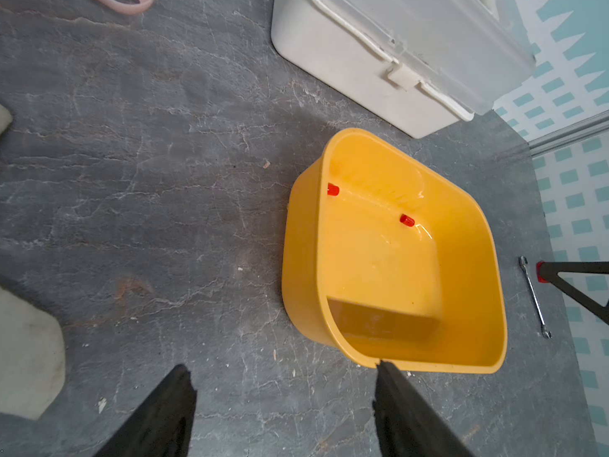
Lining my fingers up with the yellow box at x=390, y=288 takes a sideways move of 0.116 m right.
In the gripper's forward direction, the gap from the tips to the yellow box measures 0.169 m.
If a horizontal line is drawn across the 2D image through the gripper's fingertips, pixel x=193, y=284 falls above it.
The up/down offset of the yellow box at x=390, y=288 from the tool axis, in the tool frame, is 0.100 m down.
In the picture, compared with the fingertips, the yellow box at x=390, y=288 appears higher.
